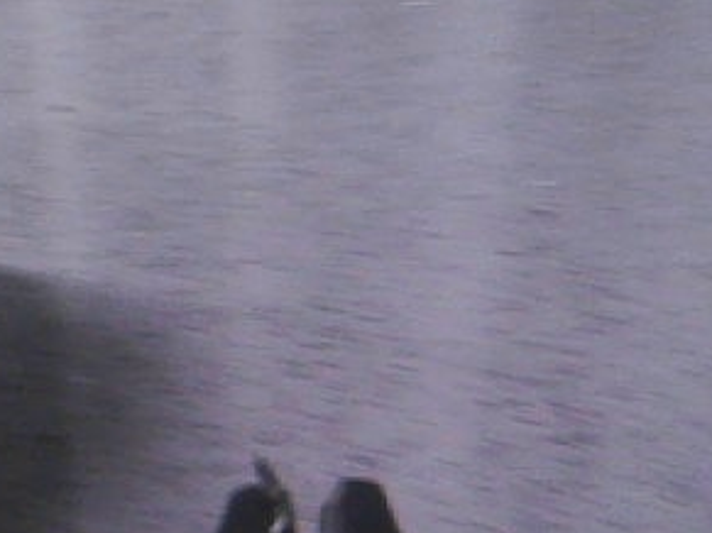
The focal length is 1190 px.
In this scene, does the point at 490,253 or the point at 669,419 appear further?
the point at 490,253

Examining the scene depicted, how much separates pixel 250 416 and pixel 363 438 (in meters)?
0.03

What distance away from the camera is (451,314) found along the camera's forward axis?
0.34 m

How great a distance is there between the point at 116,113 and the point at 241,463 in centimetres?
22.3

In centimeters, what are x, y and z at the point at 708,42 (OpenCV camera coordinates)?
(15.5, -9.9, 53.8)

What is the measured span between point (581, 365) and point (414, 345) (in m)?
0.04

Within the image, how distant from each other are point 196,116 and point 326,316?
0.15 m

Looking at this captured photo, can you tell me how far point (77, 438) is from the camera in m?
0.28

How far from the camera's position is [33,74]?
1.637ft

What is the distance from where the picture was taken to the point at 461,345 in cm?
32.2

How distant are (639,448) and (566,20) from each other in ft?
1.05

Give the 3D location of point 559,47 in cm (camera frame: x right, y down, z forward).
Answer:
(8.9, -9.6, 53.0)

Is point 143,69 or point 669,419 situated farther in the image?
point 143,69

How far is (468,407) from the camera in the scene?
298mm

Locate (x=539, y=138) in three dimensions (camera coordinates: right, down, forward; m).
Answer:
(0.067, -0.047, 0.445)

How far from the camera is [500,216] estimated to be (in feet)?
1.28

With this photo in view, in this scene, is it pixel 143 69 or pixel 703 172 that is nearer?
pixel 703 172

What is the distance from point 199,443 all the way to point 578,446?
0.09m

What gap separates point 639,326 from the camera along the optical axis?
0.33 m

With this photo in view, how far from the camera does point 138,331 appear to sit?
1.069ft

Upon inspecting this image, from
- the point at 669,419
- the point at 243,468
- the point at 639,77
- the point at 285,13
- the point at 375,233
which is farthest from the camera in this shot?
the point at 285,13

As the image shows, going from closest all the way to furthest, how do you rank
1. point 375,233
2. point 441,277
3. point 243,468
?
point 243,468 → point 441,277 → point 375,233

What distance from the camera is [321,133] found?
1.468ft
